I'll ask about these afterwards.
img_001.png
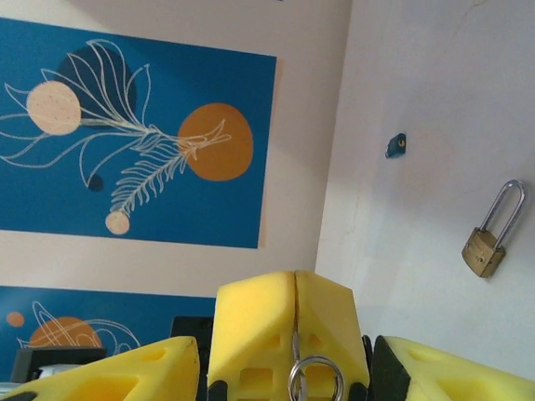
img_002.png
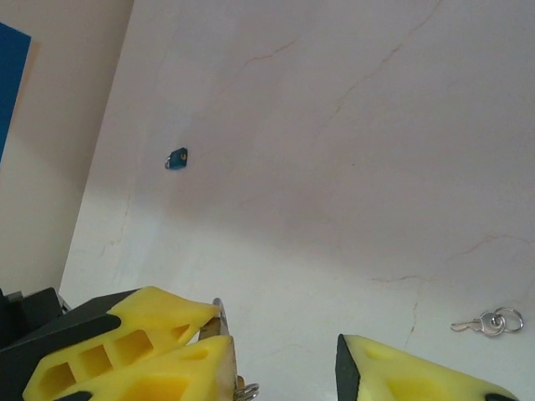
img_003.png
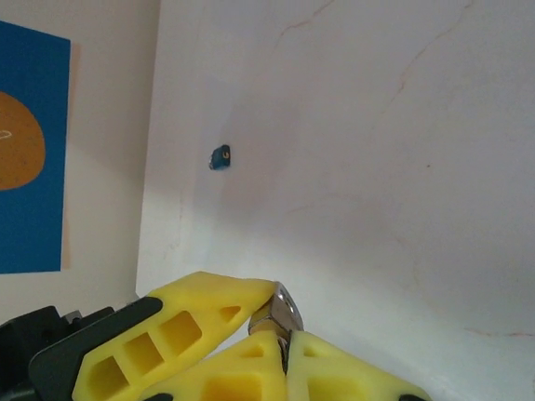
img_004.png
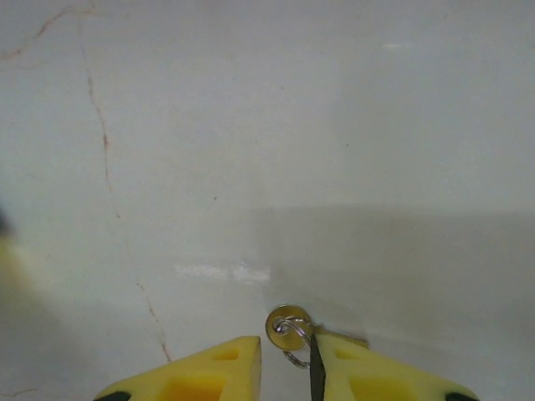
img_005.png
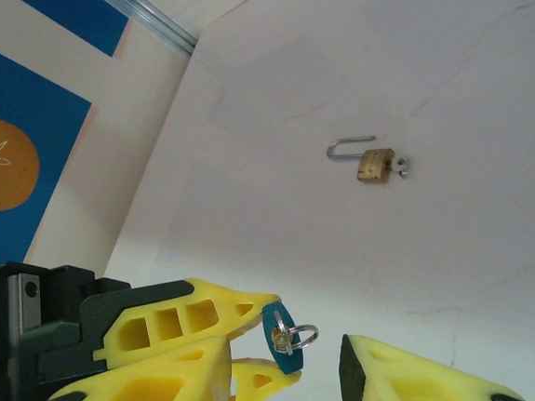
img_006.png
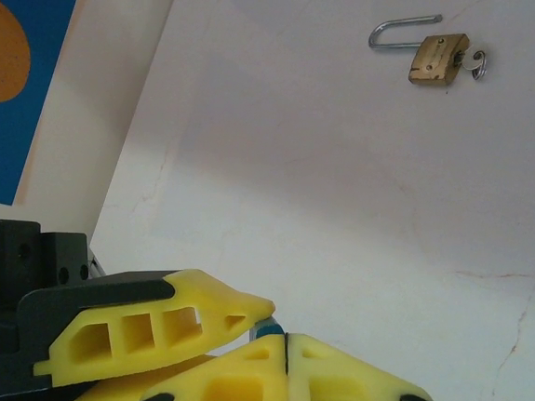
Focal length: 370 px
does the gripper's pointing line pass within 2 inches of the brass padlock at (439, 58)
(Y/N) N
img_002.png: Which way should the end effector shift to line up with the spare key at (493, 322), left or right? right
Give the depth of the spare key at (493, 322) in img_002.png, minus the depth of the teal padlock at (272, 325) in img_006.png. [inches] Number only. 4.0
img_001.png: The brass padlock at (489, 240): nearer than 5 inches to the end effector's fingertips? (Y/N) N
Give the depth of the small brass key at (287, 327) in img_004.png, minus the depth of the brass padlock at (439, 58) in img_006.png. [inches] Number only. -4.3
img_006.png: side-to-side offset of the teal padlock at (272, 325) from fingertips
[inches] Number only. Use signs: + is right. -0.2
